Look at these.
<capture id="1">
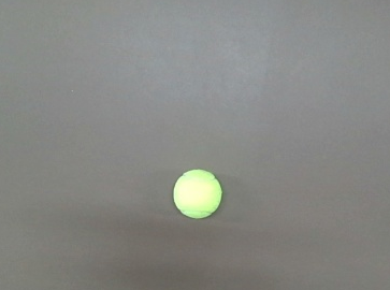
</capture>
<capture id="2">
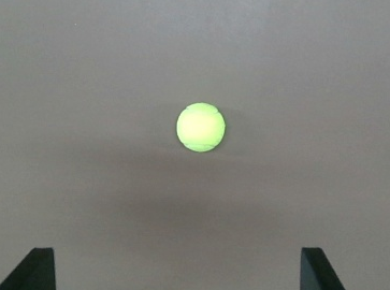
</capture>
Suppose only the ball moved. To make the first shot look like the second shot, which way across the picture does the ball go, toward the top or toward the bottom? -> toward the top
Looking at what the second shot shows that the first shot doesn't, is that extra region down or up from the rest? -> down
